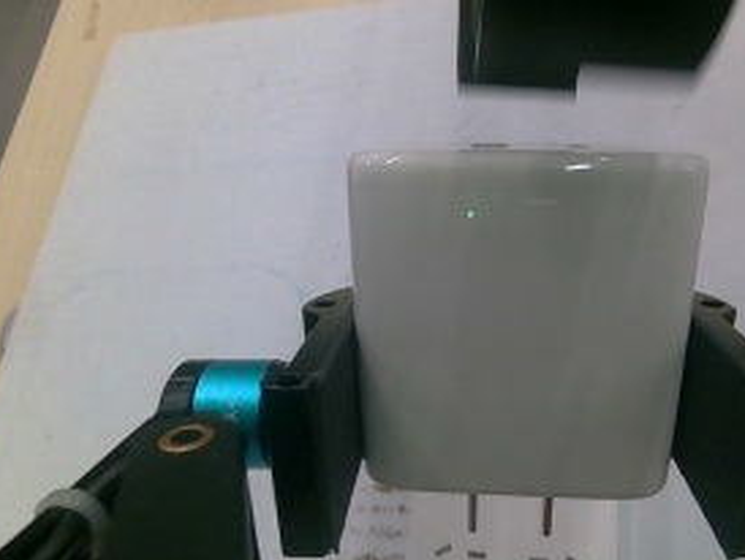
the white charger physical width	5.0cm
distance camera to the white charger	8.6cm
